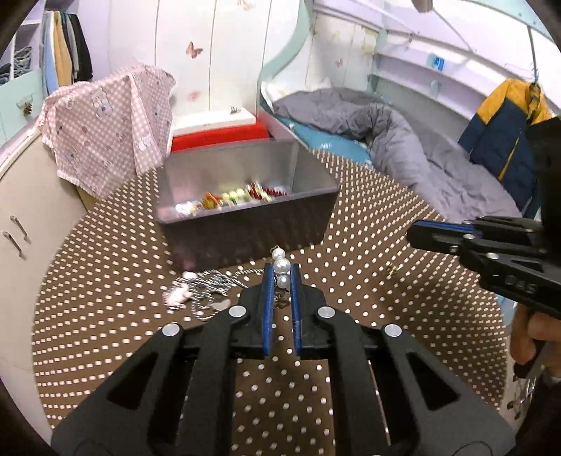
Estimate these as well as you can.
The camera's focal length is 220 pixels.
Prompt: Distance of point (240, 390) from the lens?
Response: 4.3 inches

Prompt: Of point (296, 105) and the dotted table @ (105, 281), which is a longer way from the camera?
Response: point (296, 105)

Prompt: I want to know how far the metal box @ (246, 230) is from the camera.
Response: 6.3 inches

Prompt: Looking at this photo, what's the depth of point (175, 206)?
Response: 8.2 inches

